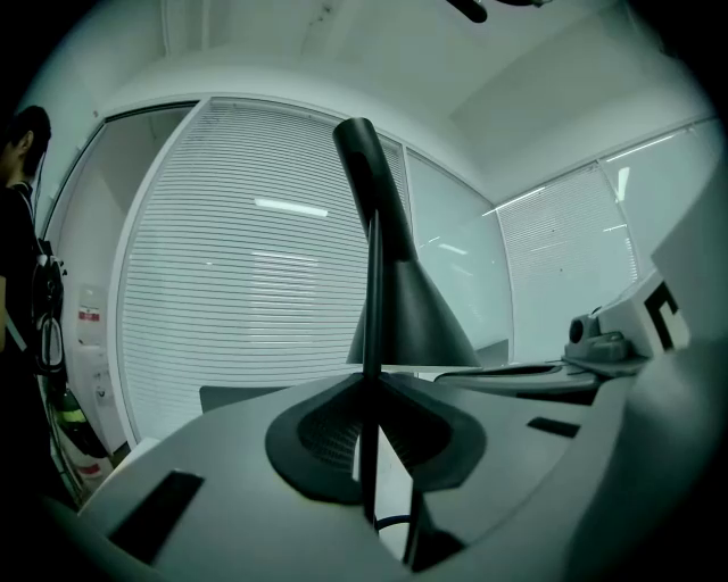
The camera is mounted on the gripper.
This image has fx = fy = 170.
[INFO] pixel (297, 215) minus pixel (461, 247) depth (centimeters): -43.1
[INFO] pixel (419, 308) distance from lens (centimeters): 12.6
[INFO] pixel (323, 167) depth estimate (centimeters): 67.3
